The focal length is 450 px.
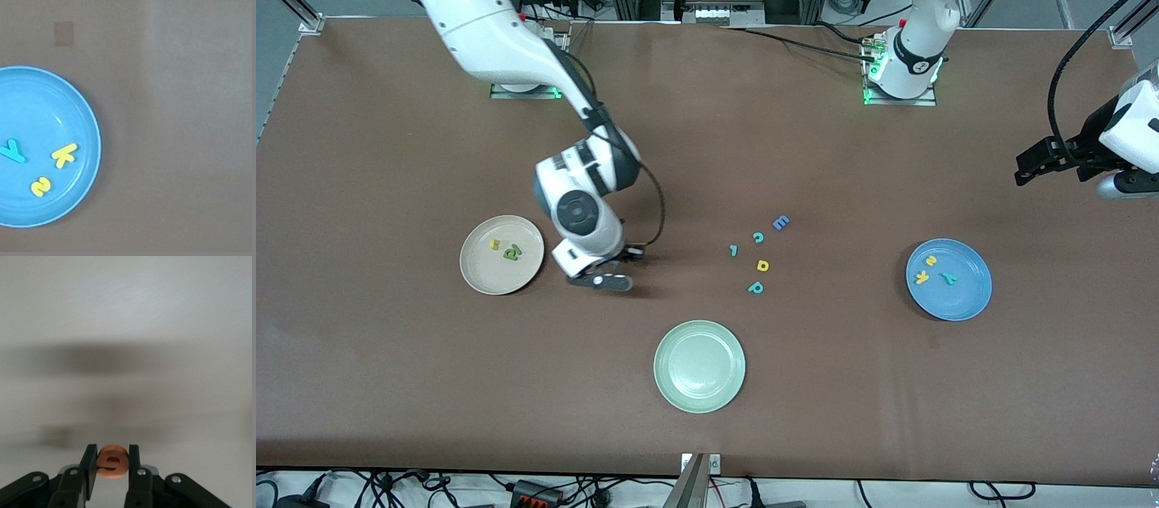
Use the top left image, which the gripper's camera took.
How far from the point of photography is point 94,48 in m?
0.574

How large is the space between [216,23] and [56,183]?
277 millimetres

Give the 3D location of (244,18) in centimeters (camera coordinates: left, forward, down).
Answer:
(-14.0, 59.7, -12.9)

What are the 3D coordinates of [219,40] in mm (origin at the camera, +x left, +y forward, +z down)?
(-112, 594, -103)

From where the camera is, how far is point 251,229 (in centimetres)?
60.9

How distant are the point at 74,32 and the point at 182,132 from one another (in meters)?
0.184

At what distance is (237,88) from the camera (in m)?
0.600

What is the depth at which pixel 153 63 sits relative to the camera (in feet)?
1.917

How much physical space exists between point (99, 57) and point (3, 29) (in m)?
0.123

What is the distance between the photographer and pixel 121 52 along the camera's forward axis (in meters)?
0.578

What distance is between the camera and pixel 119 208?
585 mm

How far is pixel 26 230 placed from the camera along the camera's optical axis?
1.868 feet

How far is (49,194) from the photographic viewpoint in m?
0.563

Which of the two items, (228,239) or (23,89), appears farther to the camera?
(228,239)

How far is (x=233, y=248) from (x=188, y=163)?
0.421 feet

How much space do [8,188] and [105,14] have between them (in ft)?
0.807

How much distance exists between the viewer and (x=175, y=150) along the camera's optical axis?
1.943 ft

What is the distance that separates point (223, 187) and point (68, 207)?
7.95 inches

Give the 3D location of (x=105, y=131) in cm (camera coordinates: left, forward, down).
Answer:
(2.7, 57.9, 0.7)

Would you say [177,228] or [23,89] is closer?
[23,89]
